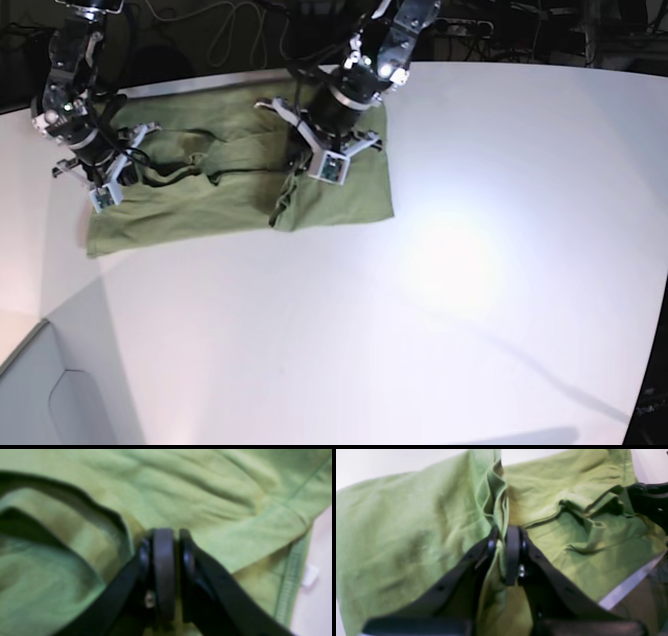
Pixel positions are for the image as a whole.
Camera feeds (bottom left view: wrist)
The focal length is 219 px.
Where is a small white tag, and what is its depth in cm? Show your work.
Location: (310, 575)
Edges: (307, 588), (313, 565)
Span in the image = √((313 − 307)² + (588 − 565)²) = 24 px
True span ≈ 1.5 cm
Distance = focal length × true span ÷ span in the image = 219 × 1.5 ÷ 24 = 13.7 cm
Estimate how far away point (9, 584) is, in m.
0.109
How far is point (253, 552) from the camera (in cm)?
12.0
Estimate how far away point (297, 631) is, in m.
0.133
